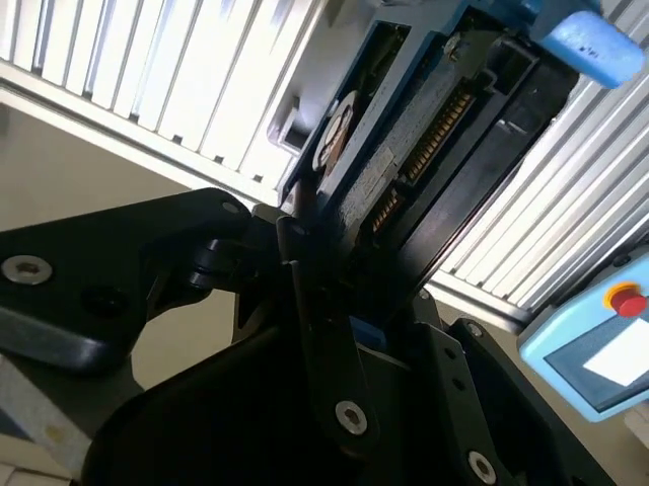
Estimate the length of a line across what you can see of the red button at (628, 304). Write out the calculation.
Physical size ≈ 2.9 cm
Edges: (628, 289), (628, 316)
Size in the image = 316 - 289 = 27 px
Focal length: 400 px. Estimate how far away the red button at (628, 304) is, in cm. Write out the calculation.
Distance = focal length * physical size / size in the image = 400 * 2.9 / 27 = 43.0 cm
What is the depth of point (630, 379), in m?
0.501
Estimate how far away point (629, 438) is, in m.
2.164
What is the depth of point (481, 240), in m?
0.433
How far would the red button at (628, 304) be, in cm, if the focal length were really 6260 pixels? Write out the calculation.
Distance = focal length * physical size / size in the image = 6260 * 2.9 / 27 = 672.4 cm
